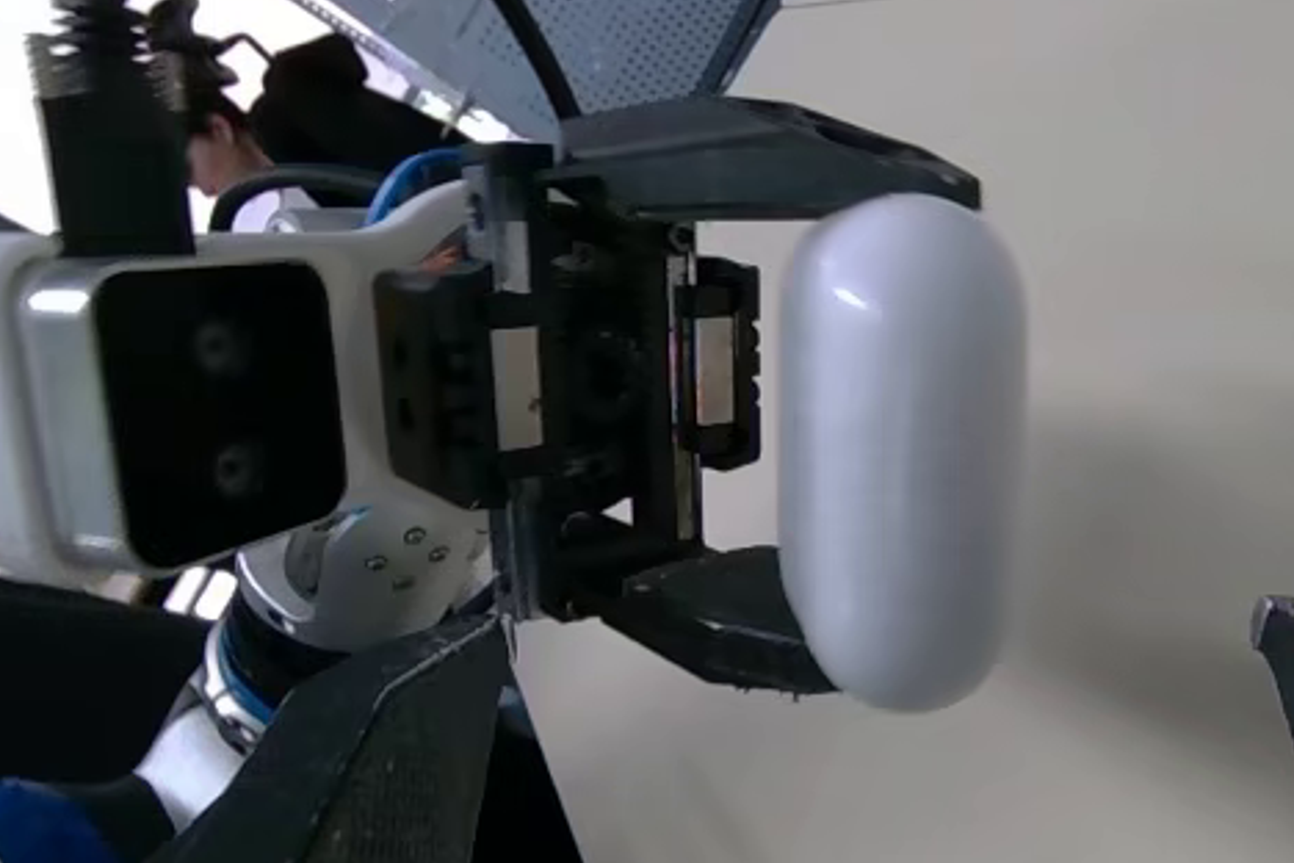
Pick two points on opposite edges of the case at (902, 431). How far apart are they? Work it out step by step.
Physical size ≈ 5.4 cm
Opposite edges: (902, 197), (902, 709)
Apparent size = 709 − 197 = 512 px
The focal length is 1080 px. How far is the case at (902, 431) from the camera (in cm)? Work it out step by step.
Distance = focal length × physical size ÷ apparent size = 1080 × 5.4 ÷ 512 = 11.4 cm
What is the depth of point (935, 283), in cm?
10.3
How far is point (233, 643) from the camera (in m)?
0.31
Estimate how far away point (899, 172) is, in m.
0.12
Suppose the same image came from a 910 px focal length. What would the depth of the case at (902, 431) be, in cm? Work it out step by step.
Distance = focal length × physical size ÷ apparent size = 910 × 5.4 ÷ 512 = 9.6 cm
